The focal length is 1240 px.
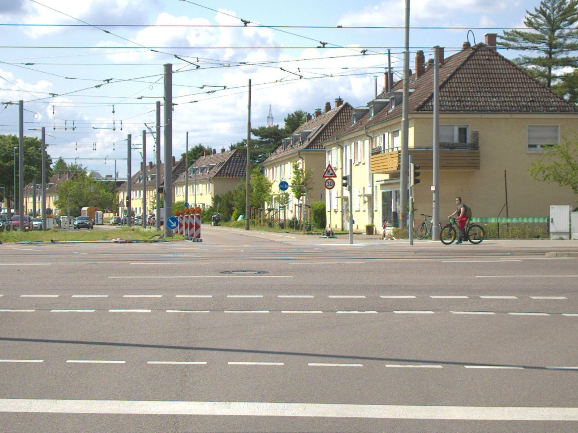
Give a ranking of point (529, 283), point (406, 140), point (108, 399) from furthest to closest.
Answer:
point (406, 140) > point (529, 283) > point (108, 399)

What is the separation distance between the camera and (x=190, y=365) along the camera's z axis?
35.8 feet

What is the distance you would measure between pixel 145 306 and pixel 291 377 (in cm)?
570

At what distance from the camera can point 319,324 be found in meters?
14.2

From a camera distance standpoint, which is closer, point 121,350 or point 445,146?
point 121,350

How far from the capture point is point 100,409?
8.72m

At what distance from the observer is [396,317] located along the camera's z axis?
14.9m

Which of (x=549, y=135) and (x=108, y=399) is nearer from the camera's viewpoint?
(x=108, y=399)

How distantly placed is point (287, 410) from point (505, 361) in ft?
11.1

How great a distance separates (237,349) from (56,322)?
2.89m

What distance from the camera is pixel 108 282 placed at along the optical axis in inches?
744

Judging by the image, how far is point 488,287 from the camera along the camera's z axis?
18663mm

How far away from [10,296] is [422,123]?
158ft

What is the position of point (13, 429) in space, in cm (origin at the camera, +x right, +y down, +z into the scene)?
(-177, 136, 792)

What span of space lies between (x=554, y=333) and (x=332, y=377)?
13.5 feet

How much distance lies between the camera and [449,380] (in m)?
10.4

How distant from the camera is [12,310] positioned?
49.8 feet

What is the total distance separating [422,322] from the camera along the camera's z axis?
14550mm

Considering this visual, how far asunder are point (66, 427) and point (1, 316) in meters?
6.75

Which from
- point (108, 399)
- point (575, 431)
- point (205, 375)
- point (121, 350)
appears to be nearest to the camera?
point (575, 431)

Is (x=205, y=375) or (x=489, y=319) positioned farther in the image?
(x=489, y=319)

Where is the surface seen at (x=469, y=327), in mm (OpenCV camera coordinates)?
(2048, 1255, 14114)

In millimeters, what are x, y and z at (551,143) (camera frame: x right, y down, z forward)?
(13499, -3763, 63971)
